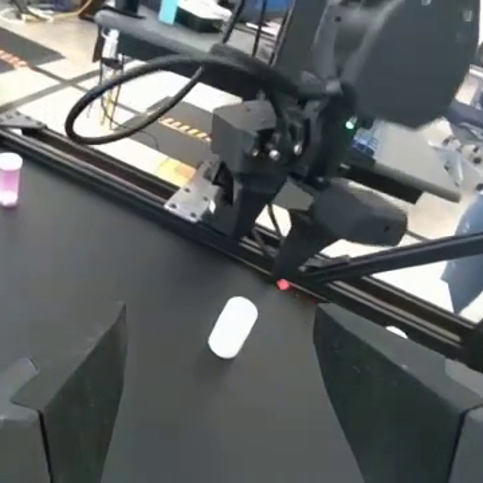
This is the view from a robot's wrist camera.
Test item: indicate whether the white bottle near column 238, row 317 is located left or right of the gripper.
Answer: right
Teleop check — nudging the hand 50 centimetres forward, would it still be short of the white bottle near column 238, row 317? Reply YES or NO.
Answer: NO
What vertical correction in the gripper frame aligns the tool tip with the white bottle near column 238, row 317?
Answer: down: 15.3 centimetres
